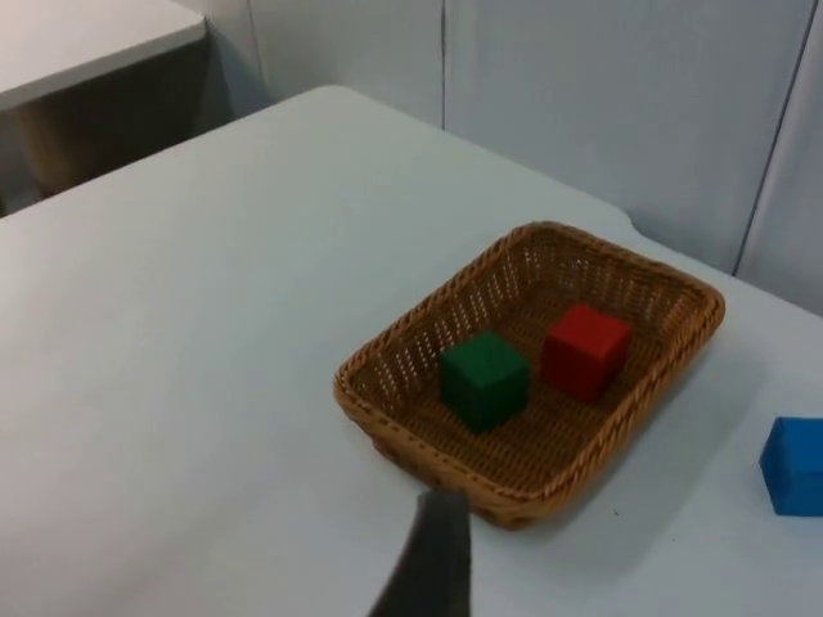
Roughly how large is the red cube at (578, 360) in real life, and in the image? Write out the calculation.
Actual size ≈ 6.9 cm
Opposite edges: (563, 391), (602, 313)
Size in pixels = √((602 - 563)² + (391 - 313)²) = 87 px
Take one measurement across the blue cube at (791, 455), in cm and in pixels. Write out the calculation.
Actual size ≈ 6.6 cm
Opposite edges: (791, 418), (791, 514)
Size in pixels = 514 - 418 = 96 px
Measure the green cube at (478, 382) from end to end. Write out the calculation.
Actual size ≈ 7.2 cm
Opposite edges: (445, 403), (522, 357)
Size in pixels = √((522 - 445)² + (403 - 357)²) = 90 px
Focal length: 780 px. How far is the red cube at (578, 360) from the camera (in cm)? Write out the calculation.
Distance from the camera = focal length × actual size / size in pixels = 780 × 6.9 / 87 = 61.9 cm
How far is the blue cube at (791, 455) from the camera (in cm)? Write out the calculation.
Distance from the camera = focal length × actual size / size in pixels = 780 × 6.6 / 96 = 53.6 cm
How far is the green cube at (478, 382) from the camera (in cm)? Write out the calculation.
Distance from the camera = focal length × actual size / size in pixels = 780 × 7.2 / 90 = 62.4 cm
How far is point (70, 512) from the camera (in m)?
0.565
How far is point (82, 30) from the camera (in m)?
1.234
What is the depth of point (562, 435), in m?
0.595
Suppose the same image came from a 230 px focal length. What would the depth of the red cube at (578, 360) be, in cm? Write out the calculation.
Distance from the camera = focal length × actual size / size in pixels = 230 × 6.9 / 87 = 18.2 cm
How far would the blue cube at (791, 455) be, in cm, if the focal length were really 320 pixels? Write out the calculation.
Distance from the camera = focal length × actual size / size in pixels = 320 × 6.6 / 96 = 22.0 cm
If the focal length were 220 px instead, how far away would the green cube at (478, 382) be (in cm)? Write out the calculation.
Distance from the camera = focal length × actual size / size in pixels = 220 × 7.2 / 90 = 17.6 cm
